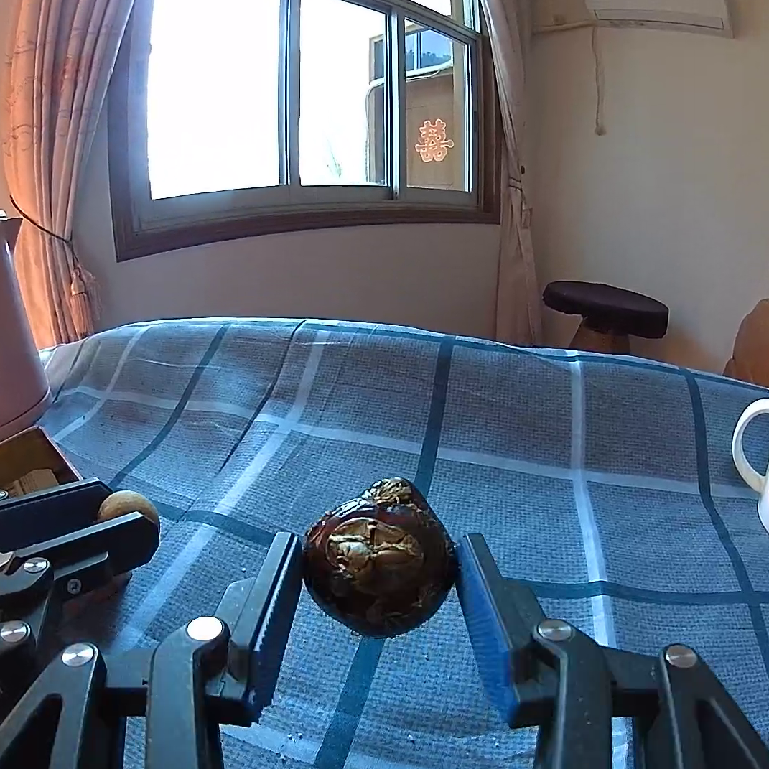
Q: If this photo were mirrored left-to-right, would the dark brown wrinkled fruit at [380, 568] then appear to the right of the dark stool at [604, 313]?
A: yes
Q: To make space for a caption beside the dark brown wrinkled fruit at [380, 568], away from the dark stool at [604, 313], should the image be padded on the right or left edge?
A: left
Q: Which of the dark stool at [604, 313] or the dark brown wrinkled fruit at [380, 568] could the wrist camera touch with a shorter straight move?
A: the dark brown wrinkled fruit
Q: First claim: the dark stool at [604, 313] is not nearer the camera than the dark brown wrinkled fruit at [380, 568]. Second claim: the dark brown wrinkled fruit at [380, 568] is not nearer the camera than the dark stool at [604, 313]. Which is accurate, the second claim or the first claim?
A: the first claim
